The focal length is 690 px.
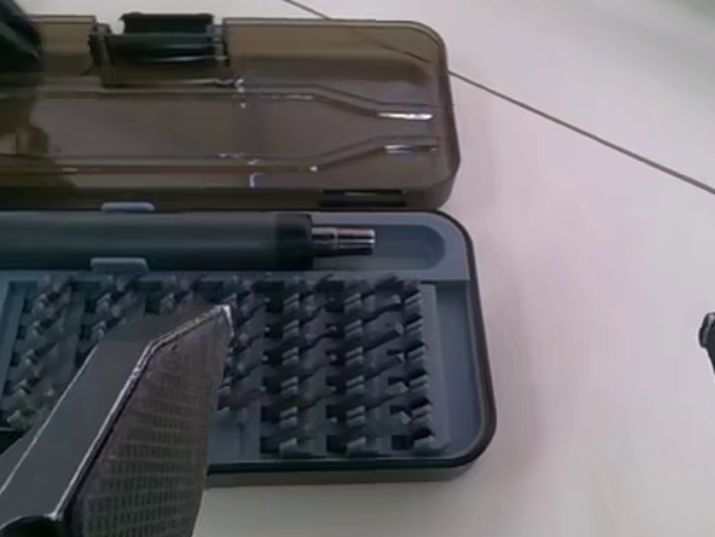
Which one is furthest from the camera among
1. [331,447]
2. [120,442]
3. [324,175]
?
[324,175]

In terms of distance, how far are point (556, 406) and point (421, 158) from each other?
0.092 meters

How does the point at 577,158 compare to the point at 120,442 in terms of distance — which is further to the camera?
the point at 577,158

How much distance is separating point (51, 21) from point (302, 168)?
11.0 cm

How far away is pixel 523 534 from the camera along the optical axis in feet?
0.577

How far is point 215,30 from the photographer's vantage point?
0.253 m

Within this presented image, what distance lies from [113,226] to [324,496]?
0.095m

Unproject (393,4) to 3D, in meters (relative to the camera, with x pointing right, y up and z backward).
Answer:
(0.016, 0.114, -0.301)

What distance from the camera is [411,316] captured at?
19.0 centimetres

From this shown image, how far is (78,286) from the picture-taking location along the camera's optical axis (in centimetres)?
19.1

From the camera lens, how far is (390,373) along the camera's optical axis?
18.2 cm

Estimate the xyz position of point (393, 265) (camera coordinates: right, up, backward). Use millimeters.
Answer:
(11, 1, -202)

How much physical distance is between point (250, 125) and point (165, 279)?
7.5 centimetres

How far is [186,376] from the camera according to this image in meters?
0.083

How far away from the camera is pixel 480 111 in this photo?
26.6 centimetres

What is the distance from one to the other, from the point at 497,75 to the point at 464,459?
168 millimetres

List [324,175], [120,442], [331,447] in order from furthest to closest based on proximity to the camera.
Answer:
[324,175] > [331,447] > [120,442]

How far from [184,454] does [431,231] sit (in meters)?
0.134

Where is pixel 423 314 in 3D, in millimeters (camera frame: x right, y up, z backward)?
(18, -13, -190)

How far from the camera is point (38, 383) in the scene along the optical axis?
0.176 m

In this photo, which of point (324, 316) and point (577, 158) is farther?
point (577, 158)

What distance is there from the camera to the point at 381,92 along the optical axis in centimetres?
25.3

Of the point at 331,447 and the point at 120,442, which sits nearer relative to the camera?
the point at 120,442
